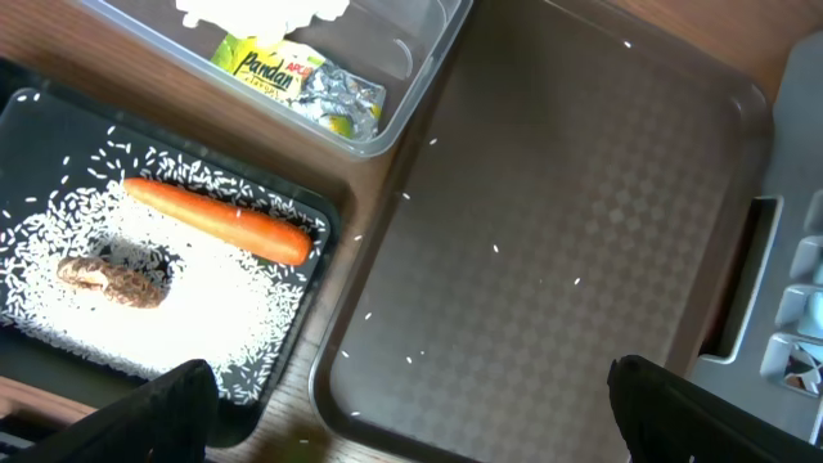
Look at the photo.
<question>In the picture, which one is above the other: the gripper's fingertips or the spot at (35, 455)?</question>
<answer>the gripper's fingertips</answer>
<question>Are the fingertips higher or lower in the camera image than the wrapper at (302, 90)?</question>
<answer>lower</answer>
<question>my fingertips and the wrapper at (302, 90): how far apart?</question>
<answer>26.9 centimetres</answer>
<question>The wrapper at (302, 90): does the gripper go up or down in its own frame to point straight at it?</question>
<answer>up</answer>
